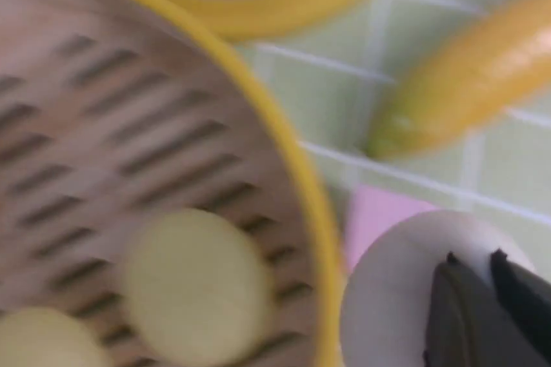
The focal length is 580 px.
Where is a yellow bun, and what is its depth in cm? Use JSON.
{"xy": [197, 273], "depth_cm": 21.9}
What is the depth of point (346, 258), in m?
0.21
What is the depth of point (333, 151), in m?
0.25
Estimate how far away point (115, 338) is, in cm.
23.9
